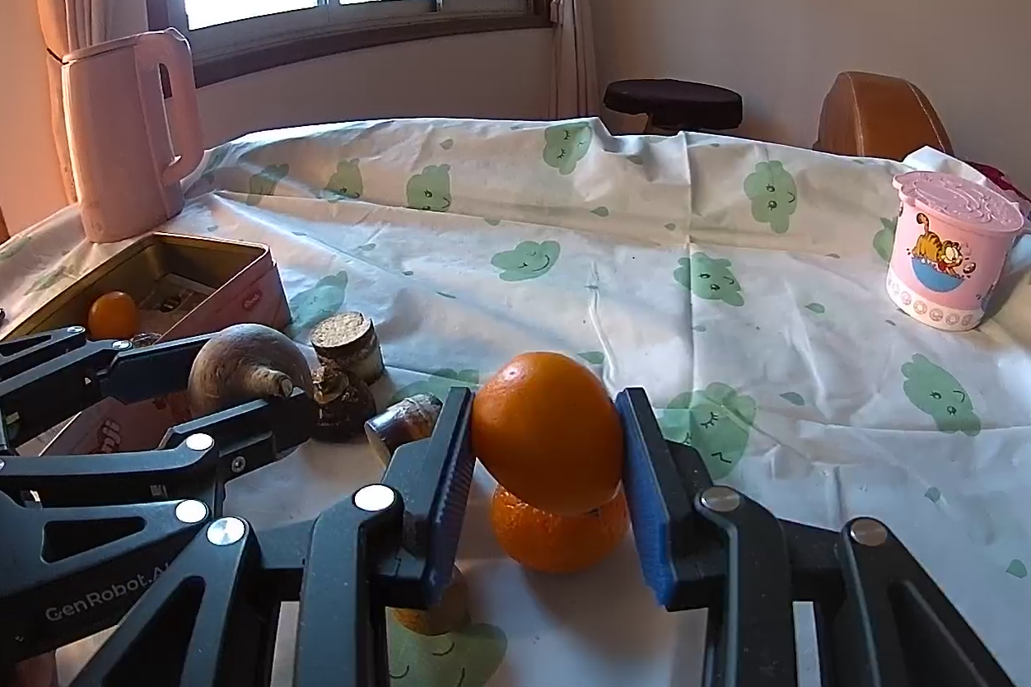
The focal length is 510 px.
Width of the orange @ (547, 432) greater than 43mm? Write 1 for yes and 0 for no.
0

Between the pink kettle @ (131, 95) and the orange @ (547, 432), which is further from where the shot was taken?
The pink kettle.

